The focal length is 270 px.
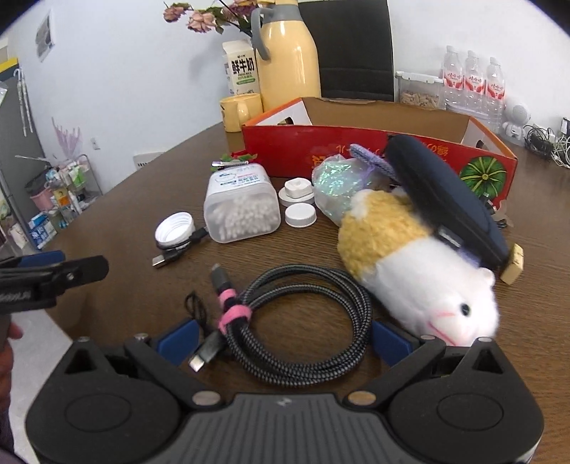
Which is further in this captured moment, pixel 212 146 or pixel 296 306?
pixel 212 146

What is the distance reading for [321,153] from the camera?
27.6cm

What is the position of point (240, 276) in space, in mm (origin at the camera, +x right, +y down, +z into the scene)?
(-35, 15, 207)

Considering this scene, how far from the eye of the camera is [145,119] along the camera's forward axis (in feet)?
3.208

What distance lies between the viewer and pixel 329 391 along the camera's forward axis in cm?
13.1

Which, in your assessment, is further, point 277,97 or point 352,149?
point 277,97

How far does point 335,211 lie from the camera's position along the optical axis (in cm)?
21.7

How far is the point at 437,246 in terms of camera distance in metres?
0.128

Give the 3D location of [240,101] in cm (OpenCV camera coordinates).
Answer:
(-9.5, -32.9, 48.6)

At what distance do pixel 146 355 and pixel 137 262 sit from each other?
0.197 meters

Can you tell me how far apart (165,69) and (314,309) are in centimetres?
110.5

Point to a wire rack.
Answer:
(71,185)

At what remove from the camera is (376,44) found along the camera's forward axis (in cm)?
43.8

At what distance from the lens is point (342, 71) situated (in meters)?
0.524

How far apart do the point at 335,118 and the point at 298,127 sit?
23.2 centimetres

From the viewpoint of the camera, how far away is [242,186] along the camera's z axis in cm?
22.6

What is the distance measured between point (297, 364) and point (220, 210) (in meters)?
0.141

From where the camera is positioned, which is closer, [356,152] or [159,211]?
[356,152]
